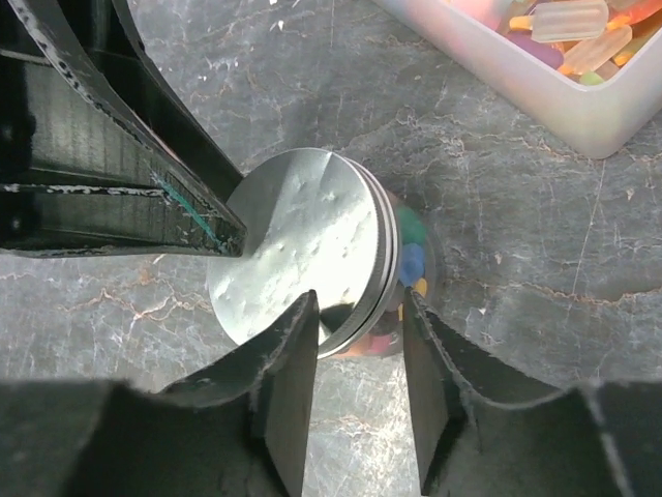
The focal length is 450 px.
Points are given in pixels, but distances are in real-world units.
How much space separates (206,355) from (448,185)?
0.17m

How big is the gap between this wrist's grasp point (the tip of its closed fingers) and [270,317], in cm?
3.8

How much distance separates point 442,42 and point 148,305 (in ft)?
0.81

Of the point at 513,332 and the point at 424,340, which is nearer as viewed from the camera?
the point at 424,340

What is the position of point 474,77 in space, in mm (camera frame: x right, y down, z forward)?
(72, -86, 219)

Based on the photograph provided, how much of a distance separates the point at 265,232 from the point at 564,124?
12.5 centimetres

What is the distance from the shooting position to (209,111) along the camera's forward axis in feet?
1.07

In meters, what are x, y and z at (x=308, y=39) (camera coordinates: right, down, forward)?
(-0.014, -0.134, 0.289)

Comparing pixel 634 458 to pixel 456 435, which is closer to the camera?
pixel 634 458

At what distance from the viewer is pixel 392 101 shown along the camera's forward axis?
24.2 centimetres

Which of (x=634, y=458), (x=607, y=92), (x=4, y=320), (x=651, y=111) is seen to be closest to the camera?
(x=634, y=458)

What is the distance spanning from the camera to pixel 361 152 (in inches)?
9.69

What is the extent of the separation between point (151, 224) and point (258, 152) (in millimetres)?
136

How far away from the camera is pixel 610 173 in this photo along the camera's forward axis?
175 mm

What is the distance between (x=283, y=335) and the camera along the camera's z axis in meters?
0.10

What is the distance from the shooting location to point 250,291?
0.18 metres

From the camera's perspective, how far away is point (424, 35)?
23.5 centimetres

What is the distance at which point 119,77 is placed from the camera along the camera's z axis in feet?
0.62

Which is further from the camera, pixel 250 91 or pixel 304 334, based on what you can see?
pixel 250 91

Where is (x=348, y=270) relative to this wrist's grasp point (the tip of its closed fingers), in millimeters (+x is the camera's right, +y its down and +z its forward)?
(-4, -10, 4)

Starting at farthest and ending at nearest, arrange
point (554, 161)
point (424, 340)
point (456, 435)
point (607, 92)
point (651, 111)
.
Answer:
point (554, 161) → point (651, 111) → point (607, 92) → point (424, 340) → point (456, 435)

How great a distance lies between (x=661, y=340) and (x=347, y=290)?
0.12 m

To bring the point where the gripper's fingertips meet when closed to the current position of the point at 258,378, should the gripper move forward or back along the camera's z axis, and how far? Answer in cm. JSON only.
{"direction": "back", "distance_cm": 7.1}

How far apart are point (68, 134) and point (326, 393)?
15.6 cm

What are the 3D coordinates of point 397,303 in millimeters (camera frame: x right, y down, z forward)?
(26, 21, 170)

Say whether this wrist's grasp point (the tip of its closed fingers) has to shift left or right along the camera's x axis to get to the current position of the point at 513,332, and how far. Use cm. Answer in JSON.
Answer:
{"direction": "right", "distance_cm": 6.7}

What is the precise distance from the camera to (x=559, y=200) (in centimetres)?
18.4
